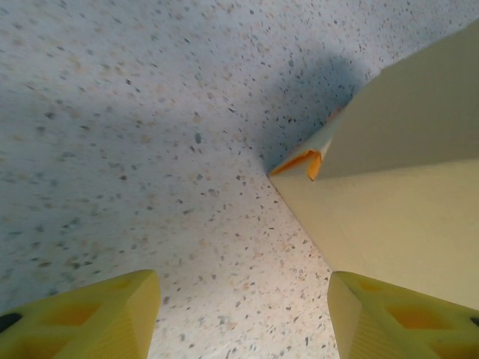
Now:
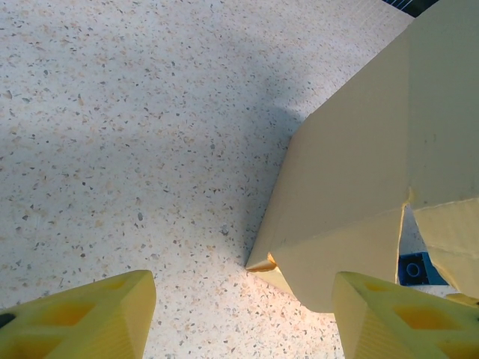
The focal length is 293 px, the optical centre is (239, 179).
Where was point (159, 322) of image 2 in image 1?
[213, 276]
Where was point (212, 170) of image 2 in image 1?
[289, 93]
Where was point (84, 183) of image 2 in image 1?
[129, 82]
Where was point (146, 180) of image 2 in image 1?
[208, 92]
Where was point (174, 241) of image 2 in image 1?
[238, 177]
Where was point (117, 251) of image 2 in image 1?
[167, 179]
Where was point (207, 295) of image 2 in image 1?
[272, 249]
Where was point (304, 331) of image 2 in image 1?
hidden
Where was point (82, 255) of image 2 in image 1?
[123, 177]
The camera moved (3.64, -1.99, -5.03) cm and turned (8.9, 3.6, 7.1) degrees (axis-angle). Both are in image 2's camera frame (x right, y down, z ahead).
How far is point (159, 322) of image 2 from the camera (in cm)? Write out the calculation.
Same point in image 1: (213, 276)
Lens distortion: small
Without the rotation = (213, 276) rotated by (-8.9, -3.6, -7.1) degrees = (208, 334)
Disparity in x = 208 - 159 = 49 px
Pixels from centre = 208 - 239 = -31 px
Depth = (focal length * move right - pixels from centre * move ahead) / disparity = (293 * 3.64 - (-31) * (-5.03)) / 49 = (1066.52 - 155.93) / 49 = 910.59 / 49 = 18.6 cm
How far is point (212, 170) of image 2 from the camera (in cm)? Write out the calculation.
Same point in image 1: (289, 93)
Lens distortion: small
Without the rotation = (289, 93) rotated by (-8.9, -3.6, -7.1) degrees = (261, 137)
Disparity in x = 261 - 212 = 49 px
Pixels from centre = 261 - 239 = 22 px
Depth = (focal length * move right - pixels from centre * move ahead) / disparity = (293 * 3.64 - 22 * (-5.03)) / 49 = (1066.52 - (-110.66)) / 49 = 1177.18 / 49 = 24.0 cm
